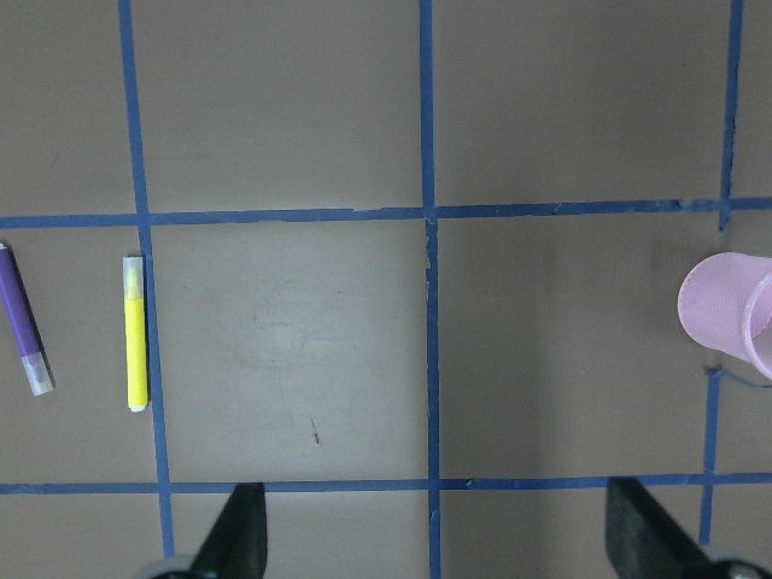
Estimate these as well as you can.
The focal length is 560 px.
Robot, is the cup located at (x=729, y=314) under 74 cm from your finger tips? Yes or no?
Yes.
